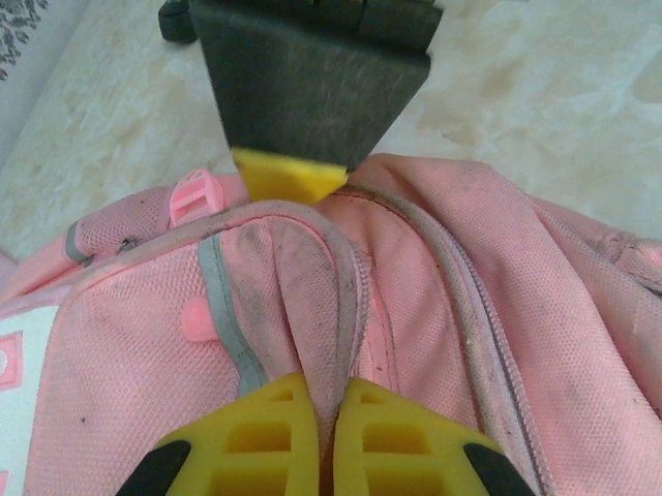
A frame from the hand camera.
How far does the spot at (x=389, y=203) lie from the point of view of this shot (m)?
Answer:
The depth is 0.142 meters.
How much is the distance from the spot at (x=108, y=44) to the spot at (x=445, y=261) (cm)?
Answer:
Around 53.9 centimeters, point to point.
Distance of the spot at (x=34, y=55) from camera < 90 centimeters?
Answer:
Yes.
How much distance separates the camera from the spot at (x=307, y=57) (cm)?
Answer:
About 9.6 centimeters.
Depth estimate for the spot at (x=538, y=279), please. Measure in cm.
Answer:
Approximately 11.2 centimeters.
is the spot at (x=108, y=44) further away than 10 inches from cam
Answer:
Yes.
